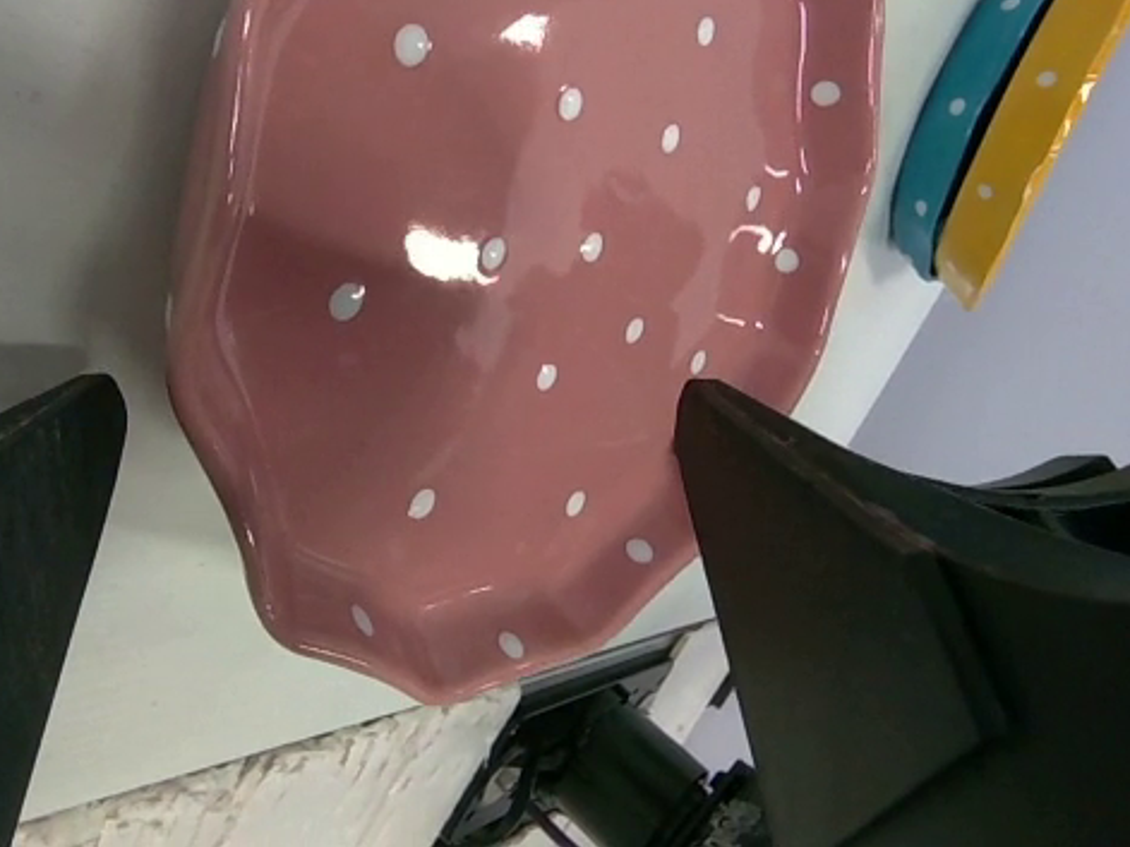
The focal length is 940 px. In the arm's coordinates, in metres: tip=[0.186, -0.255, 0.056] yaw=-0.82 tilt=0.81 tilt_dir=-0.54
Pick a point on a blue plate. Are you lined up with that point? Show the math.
Blue plate: pixel (1006, 15)
Where the gripper would land if lowered straight down: (298, 321)
Offset right in the image ≈ 0.373 m
Offset up in the image ≈ -0.052 m (as if seen from straight overhead; perspective puts the point's pixel above the landing spot)
Image right, in the arm's axes = (cos(yaw), sin(yaw)) = (cos(-0.82), sin(-0.82)) = (0.682, -0.731)
Image up, in the arm's axes = (-sin(yaw), cos(yaw)) = (0.731, 0.682)
Move = offset right * image right + offset up * image up = 0.373 * (0.682, -0.731) + (-0.052) * (0.731, 0.682) = (0.216, -0.308) m
Target = tip + move = (0.186, -0.255) + (0.216, -0.308) = (0.402, -0.563) m
Length of the move = sqrt(0.216^2 + (-0.308)^2) = 0.376 m
Lined up (within 0.02 m)? 0.376 >= 0.02, so no
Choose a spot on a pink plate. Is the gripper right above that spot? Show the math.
Pink plate: pixel (536, 140)
Where the gripper would land if lowered straight down: (298, 321)
Offset right in the image ≈ 0.061 m
Offset up in the image ≈ 0.011 m
Image right, in the arm's axes = (cos(yaw), sin(yaw)) = (cos(-0.82), sin(-0.82)) = (0.682, -0.731)
Image up, in the arm's axes = (-sin(yaw), cos(yaw)) = (0.731, 0.682)
Move = offset right * image right + offset up * image up = 0.061 * (0.682, -0.731) + 0.011 * (0.731, 0.682) = (0.050, -0.037) m
Target = tip + move = (0.186, -0.255) + (0.050, -0.037) = (0.236, -0.292) m
Length of the move = sqrt(0.050^2 + (-0.037)^2) = 0.062 m
Lined up (within 0.02 m)? 0.062 >= 0.02, so no
